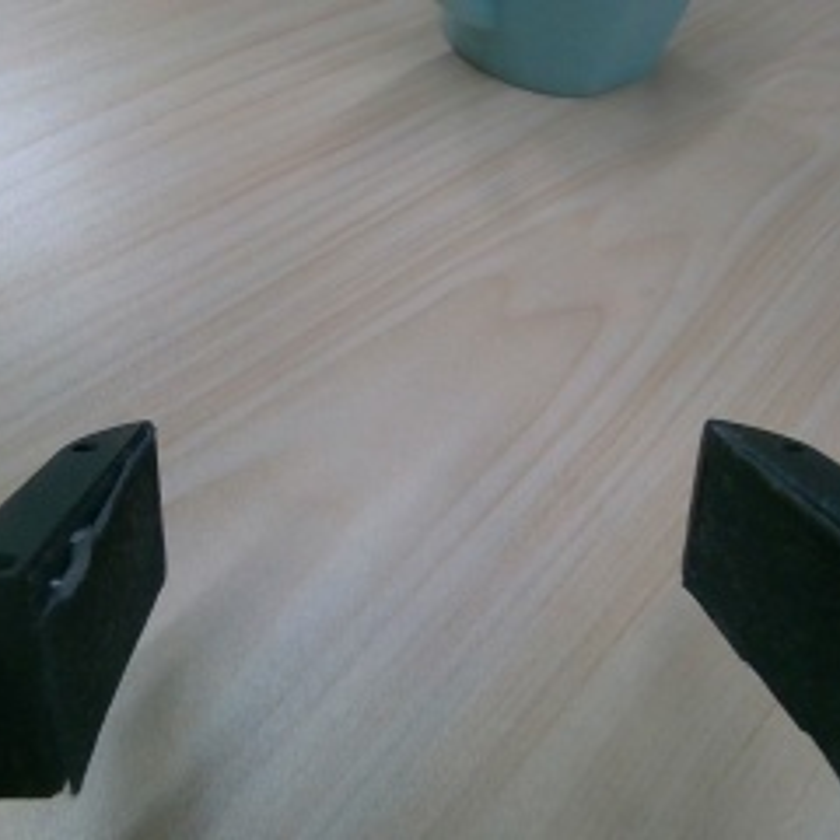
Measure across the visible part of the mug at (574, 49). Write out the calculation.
True size ≈ 6.2 cm
Opposite edges: (456, 49), (663, 49)
Size in the image = 663 − 456 = 207 px
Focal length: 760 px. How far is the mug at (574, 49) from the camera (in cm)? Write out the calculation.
Depth = focal length × true size / size in the image = 760 × 6.2 / 207 = 22.8 cm
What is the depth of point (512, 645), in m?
0.128
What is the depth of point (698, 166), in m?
0.215
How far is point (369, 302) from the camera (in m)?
0.170
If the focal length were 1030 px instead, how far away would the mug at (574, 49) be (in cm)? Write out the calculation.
Depth = focal length × true size / size in the image = 1030 × 6.2 / 207 = 30.9 cm
